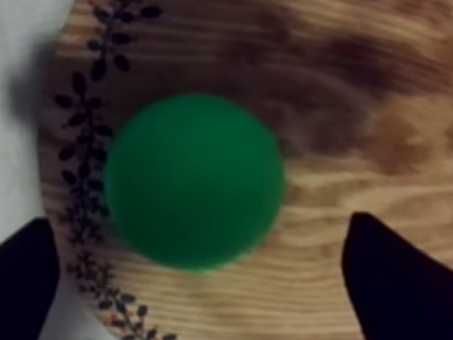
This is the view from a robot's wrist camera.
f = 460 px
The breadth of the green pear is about 6.1 centimetres.
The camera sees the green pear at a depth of 14.2 centimetres.
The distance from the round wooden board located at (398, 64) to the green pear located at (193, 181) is 10.7 centimetres.
